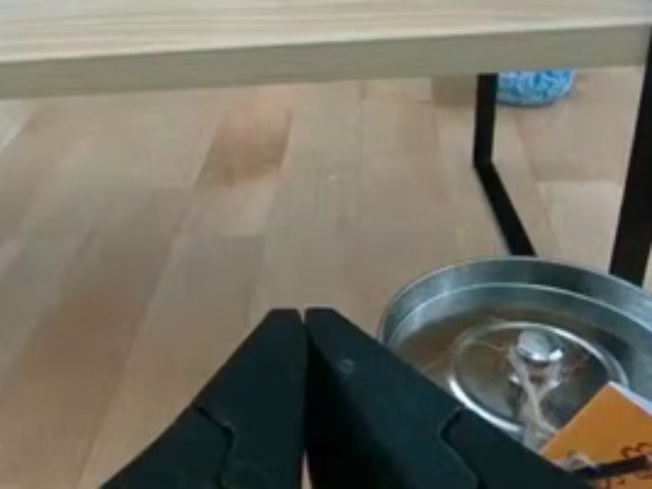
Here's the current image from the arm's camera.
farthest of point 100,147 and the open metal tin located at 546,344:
point 100,147
